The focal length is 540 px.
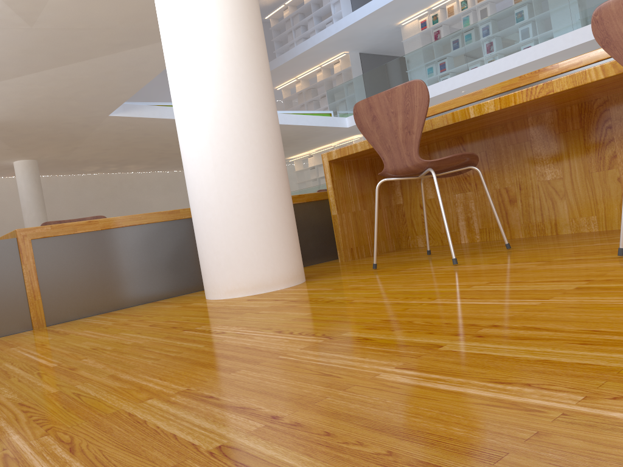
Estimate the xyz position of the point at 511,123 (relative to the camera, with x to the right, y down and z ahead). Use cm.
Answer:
(95, -52, 255)

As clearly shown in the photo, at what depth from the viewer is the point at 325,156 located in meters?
2.92

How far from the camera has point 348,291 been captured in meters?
1.75

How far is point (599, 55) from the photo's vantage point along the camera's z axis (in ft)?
7.37

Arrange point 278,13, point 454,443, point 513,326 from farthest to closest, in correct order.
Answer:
point 278,13 → point 513,326 → point 454,443

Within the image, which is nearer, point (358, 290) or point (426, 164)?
point (358, 290)

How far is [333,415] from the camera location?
669 mm

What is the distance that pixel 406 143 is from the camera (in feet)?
6.81

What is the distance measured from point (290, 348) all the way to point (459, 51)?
939cm

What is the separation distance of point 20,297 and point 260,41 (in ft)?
4.64

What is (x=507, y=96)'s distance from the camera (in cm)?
207

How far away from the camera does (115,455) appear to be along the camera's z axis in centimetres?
66

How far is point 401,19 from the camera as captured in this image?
1134cm

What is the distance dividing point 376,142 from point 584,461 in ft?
5.96

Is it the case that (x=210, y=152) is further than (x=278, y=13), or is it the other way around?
(x=278, y=13)

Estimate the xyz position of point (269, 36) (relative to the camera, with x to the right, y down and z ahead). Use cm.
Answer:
(-129, -613, 1676)

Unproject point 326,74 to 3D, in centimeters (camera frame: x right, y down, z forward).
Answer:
(38, -410, 1391)

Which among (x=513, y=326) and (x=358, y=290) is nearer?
(x=513, y=326)

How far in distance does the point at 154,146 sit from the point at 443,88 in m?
5.97

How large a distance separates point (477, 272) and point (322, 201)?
1593mm

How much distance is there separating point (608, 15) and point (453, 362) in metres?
1.18

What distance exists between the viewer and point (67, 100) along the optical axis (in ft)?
25.5

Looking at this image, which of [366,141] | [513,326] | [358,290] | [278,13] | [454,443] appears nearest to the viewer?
[454,443]
